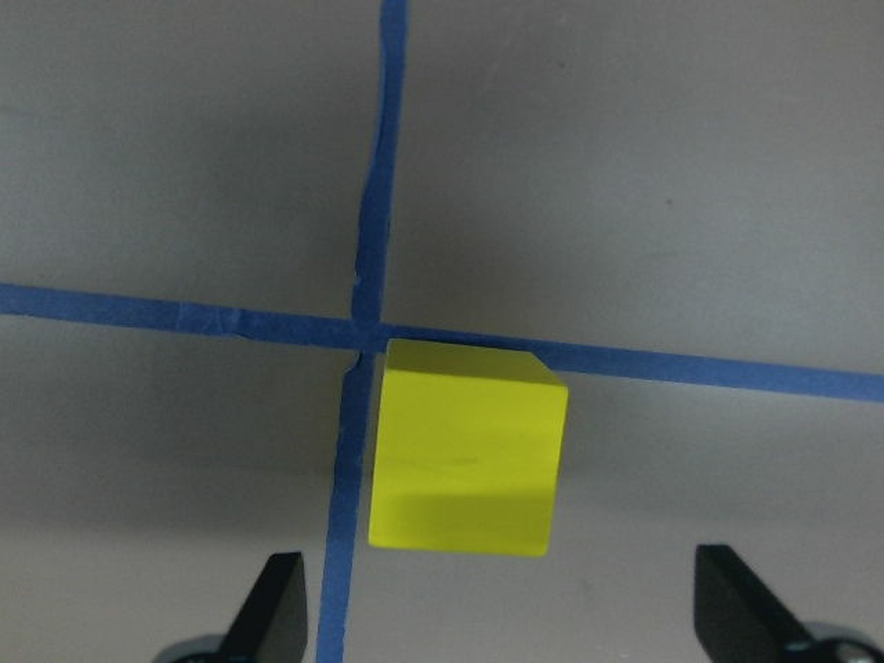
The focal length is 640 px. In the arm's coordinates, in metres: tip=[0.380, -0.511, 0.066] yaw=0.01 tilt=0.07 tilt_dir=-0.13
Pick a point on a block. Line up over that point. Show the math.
Block: pixel (470, 449)
Going straight down, the gripper lands at: (487, 537)
Offset right in the picture ≈ -0.004 m
Offset up in the picture ≈ 0.025 m
Picture right, in the arm's axes = (cos(yaw), sin(yaw)) = (cos(0.01), sin(0.01)) = (1.000, 0.010)
Picture up, in the arm's axes = (-sin(yaw), cos(yaw)) = (-0.010, 1.000)
Move = offset right × picture right + offset up × picture up = -0.004 × (1.000, 0.010) + 0.025 × (-0.010, 1.000) = (-0.004, 0.025) m
Goal = tip + move = (0.380, -0.511) + (-0.004, 0.025) = (0.376, -0.486) m
Distance to move = √((-0.004)² + 0.025²) = 0.025 m
Lined up before moving (within 0.02 m)? 0.025 ≥ 0.02, so no
